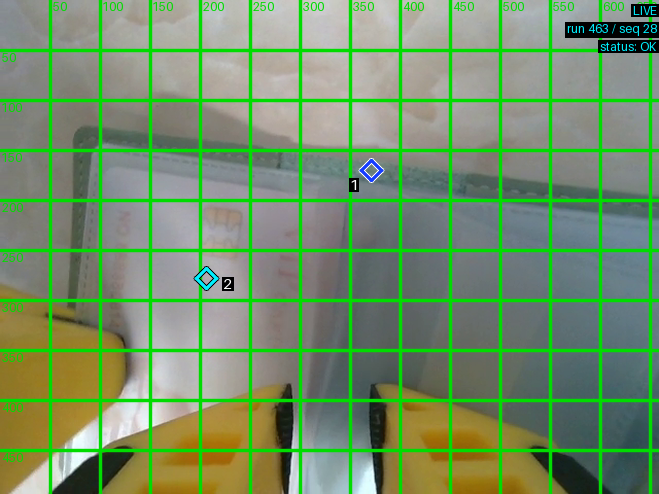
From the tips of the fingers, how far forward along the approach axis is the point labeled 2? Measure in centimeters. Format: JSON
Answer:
{"estimate_cm": 1.9}
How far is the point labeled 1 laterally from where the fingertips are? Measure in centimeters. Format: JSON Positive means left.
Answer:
{"left_cm": -0.9}
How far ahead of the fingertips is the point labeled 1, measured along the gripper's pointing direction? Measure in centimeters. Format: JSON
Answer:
{"estimate_cm": 2.3}
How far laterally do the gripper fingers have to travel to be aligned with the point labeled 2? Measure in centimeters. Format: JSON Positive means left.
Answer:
{"left_cm": 3.1}
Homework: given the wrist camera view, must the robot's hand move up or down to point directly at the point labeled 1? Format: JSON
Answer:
{"estimate": "up"}
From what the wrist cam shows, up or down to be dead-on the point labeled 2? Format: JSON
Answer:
{"estimate": "up"}
